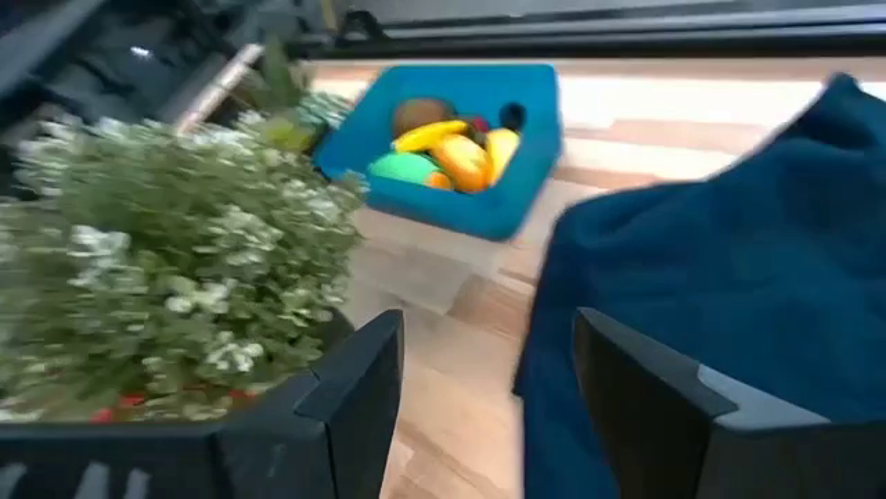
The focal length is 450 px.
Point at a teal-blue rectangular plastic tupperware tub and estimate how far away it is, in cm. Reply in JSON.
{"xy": [481, 88], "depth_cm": 37.8}
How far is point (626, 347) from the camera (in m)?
0.082
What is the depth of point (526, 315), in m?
0.303
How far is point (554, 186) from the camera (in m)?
0.352
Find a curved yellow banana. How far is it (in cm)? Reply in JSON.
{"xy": [417, 140], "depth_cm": 38.7}
